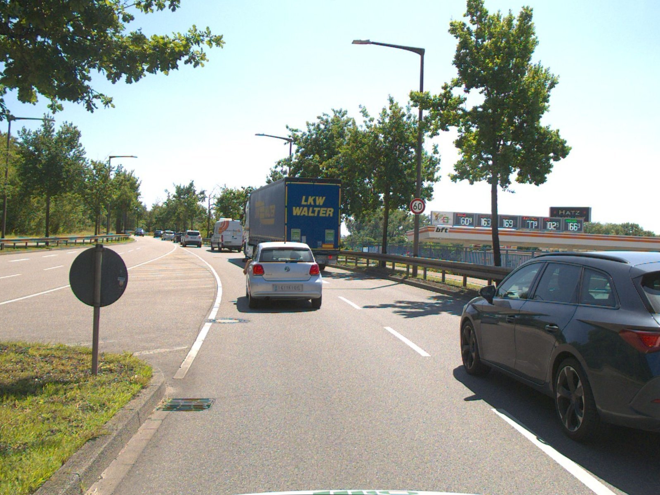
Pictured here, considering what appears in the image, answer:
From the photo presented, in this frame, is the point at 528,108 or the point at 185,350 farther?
the point at 528,108

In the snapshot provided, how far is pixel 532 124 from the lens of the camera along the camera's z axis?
17.8 meters

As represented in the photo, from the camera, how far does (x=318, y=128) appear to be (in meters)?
42.0

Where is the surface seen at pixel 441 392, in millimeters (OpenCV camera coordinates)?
(1157, 1433, 6927)

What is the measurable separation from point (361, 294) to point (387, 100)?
42.2ft

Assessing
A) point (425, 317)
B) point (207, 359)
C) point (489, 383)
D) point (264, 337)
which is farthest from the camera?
point (425, 317)

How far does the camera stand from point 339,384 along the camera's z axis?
7.39 m

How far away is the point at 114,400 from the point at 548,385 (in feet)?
12.4

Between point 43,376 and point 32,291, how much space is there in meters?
12.8

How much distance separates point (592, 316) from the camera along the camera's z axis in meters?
5.21

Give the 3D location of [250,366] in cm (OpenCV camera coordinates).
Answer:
(-100, 143, 838)

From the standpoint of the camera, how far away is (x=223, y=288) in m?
20.1

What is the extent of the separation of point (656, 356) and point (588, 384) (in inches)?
30.1

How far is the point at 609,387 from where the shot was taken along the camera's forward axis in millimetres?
4990

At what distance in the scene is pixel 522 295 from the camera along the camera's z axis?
22.9 ft

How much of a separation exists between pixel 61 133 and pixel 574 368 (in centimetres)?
5327

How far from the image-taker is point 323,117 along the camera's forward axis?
42118 millimetres

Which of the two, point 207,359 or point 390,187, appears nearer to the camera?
point 207,359

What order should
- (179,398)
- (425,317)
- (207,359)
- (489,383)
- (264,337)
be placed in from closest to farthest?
1. (179,398)
2. (489,383)
3. (207,359)
4. (264,337)
5. (425,317)

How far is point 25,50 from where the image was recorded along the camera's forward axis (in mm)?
7662

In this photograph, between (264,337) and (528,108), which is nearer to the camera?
(264,337)

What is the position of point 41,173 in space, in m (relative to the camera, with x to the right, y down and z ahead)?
(-22.06, -5.37, 50.99)

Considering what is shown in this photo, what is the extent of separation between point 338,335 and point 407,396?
4.47 meters
